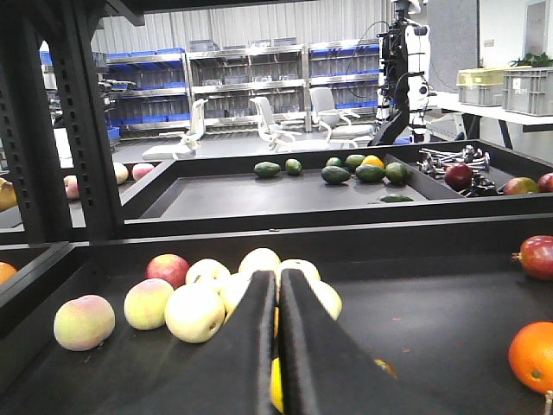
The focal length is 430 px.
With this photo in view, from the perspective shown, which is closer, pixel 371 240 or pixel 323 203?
pixel 371 240

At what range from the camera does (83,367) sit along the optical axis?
596 mm

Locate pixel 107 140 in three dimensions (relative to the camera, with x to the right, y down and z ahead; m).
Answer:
(-0.348, -0.112, 0.900)

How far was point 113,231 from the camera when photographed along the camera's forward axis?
2.959 ft

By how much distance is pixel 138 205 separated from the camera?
3.858ft

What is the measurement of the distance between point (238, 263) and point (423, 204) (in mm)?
419

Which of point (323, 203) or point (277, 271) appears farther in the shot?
point (323, 203)

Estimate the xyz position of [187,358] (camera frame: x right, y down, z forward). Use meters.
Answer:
(-0.121, 0.229, 0.600)

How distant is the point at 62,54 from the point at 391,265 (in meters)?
0.725

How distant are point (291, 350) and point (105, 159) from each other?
0.878 m

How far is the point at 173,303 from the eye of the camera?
24.18 inches

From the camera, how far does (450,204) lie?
0.929 m

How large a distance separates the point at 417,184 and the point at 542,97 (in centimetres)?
132.7

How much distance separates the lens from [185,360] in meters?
0.594

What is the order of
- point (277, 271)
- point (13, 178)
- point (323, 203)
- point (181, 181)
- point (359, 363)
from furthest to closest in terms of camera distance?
point (181, 181) > point (323, 203) > point (13, 178) > point (277, 271) > point (359, 363)

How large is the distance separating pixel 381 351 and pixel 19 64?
2.704 feet

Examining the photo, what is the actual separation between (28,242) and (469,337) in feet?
2.758

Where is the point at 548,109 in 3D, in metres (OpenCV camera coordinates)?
(1.375, -0.425, 2.156)

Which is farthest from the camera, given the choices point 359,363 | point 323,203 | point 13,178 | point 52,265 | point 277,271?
point 323,203

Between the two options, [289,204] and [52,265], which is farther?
[289,204]

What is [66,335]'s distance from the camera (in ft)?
1.992

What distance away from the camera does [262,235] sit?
0.835 meters

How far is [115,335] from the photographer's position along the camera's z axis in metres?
0.664
